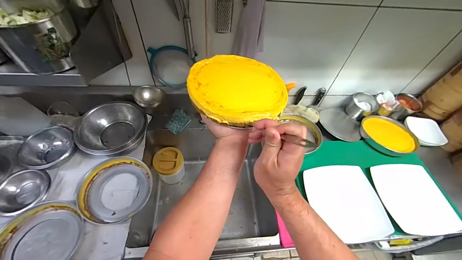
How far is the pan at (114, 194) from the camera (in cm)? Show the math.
Edges: (78, 190), (151, 190)
Real size ≈ 26.3 cm
Size in the image = 151 - 78 = 73 px
Focal length ≈ 200 px
Distance from the camera = focal length · real size / size in the image = 200 · 26.3 / 73 = 72.1 cm
